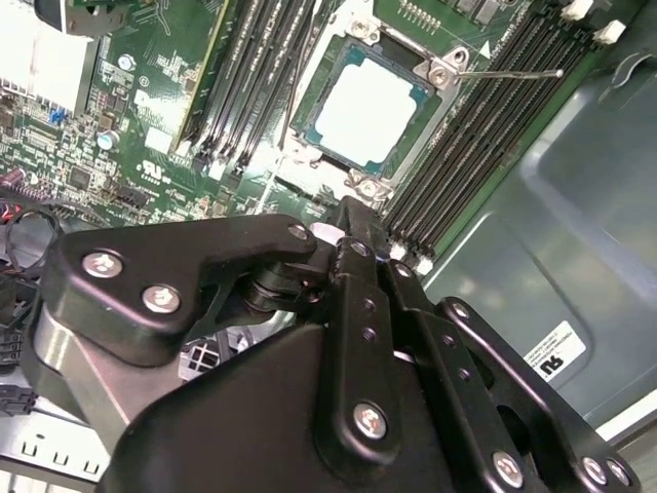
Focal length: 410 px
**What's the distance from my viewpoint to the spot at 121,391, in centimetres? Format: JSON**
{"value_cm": 6}

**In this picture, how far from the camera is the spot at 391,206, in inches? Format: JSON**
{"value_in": 10}

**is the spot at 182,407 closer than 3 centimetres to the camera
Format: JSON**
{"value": false}

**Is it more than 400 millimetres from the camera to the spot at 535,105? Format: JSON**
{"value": false}

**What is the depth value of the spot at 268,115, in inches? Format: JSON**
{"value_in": 9}

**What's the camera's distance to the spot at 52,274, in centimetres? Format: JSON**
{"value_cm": 6}

